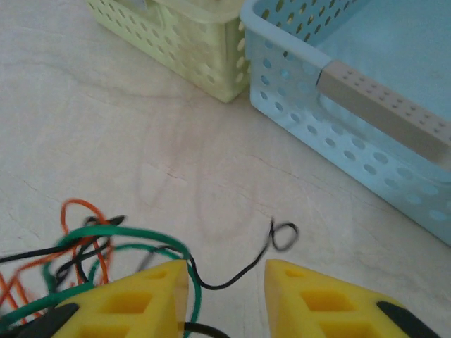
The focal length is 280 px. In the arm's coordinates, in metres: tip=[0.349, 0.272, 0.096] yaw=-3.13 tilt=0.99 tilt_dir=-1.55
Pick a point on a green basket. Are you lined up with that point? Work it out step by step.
Green basket: pixel (194, 36)
Where the gripper would land, going straight down: (227, 298)
Offset right in the image ≈ -0.019 m
Offset up in the image ≈ 0.154 m
Image right, in the arm's axes = (cos(yaw), sin(yaw)) = (cos(-3.13), sin(-3.13)) = (-1.000, -0.012)
Image up, in the arm's axes = (-sin(yaw), cos(yaw)) = (0.012, -1.000)
Move = offset right · image right + offset up · image up = -0.019 · (-1.000, -0.012) + 0.154 · (0.012, -1.000) = (0.021, -0.154) m
Target = tip + move = (0.349, 0.272) + (0.021, -0.154) = (0.370, 0.118) m
Length of the move = √(0.021² + (-0.154)²) = 0.155 m
Lined up (within 0.02 m)? 0.155 ≥ 0.02, so no
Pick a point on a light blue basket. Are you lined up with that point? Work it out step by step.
Light blue basket: pixel (397, 41)
Where the gripper would land, going straight down: (227, 298)
Offset right in the image ≈ 0.161 m
Offset up in the image ≈ 0.214 m
Image right, in the arm's axes = (cos(yaw), sin(yaw)) = (cos(-3.13), sin(-3.13)) = (-1.000, -0.012)
Image up, in the arm's axes = (-sin(yaw), cos(yaw)) = (0.012, -1.000)
Move = offset right · image right + offset up · image up = 0.161 · (-1.000, -0.012) + 0.214 · (0.012, -1.000) = (-0.158, -0.216) m
Target = tip + move = (0.349, 0.272) + (-0.158, -0.216) = (0.191, 0.056) m
Length of the move = √((-0.158)² + (-0.216)²) = 0.268 m
Lined up (within 0.02 m)? 0.268 ≥ 0.02, so no
